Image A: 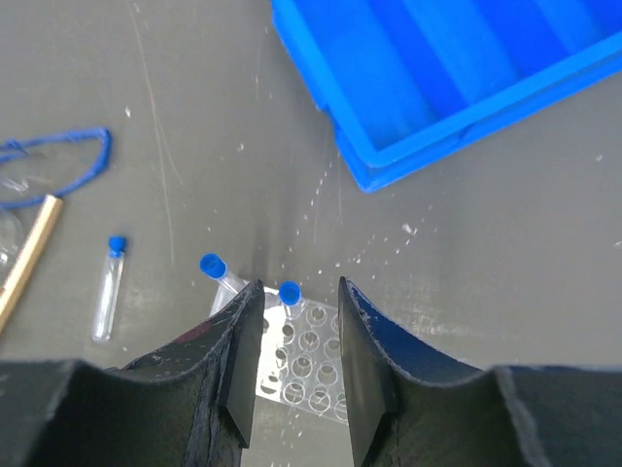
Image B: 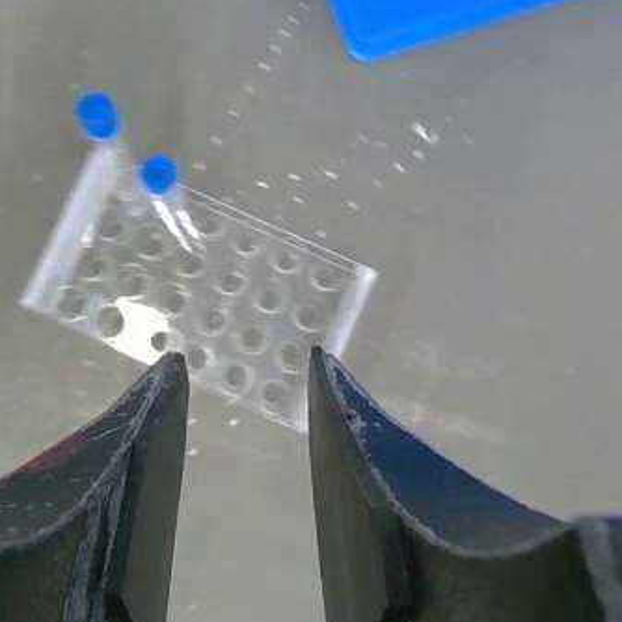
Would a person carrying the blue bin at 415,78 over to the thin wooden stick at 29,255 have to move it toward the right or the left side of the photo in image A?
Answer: left
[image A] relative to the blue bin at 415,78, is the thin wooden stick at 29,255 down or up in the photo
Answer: down
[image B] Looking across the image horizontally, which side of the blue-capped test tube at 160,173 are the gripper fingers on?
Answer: right
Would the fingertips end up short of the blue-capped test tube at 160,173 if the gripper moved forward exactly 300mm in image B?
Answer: no
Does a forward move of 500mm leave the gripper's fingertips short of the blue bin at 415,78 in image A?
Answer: no
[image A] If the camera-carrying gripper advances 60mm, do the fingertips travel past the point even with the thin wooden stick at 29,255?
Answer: no
